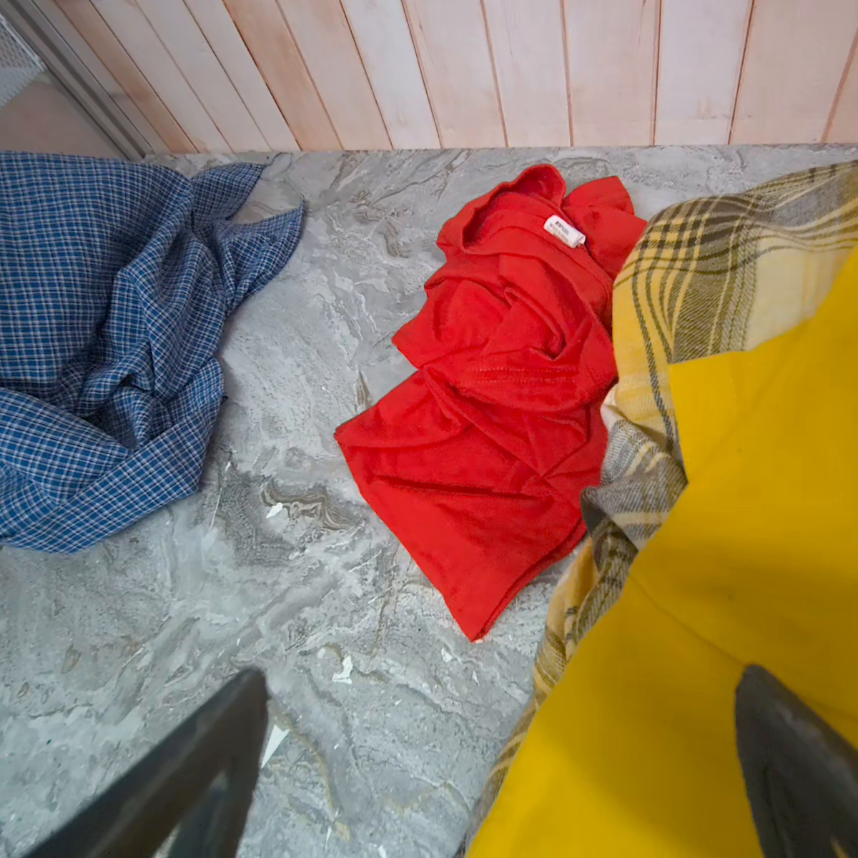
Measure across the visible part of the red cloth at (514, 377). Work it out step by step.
Actual size ~ 29.5 cm
Edge pixels: (417, 564), (618, 180)
Size in the image = sqrt((618 - 417)**2 + (564 - 180)**2) = 433 px
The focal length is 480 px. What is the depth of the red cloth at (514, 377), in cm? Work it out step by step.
Depth = focal length * actual size / size in the image = 480 * 29.5 / 433 = 32.7 cm
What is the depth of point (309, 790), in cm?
24.5
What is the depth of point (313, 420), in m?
0.362
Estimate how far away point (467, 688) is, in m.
0.251
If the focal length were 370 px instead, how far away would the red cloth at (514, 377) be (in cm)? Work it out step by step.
Depth = focal length * actual size / size in the image = 370 * 29.5 / 433 = 25.2 cm
